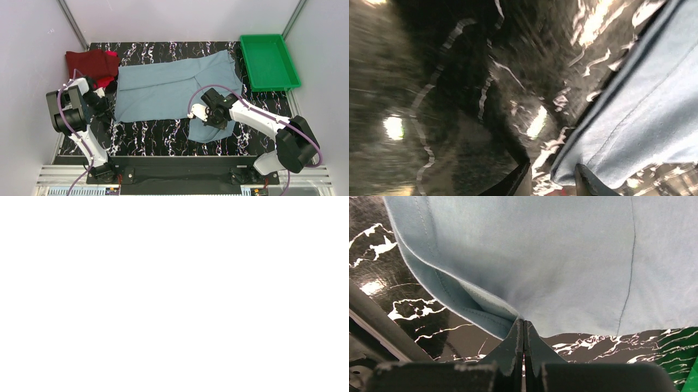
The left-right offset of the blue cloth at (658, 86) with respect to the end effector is 0.05 m right.
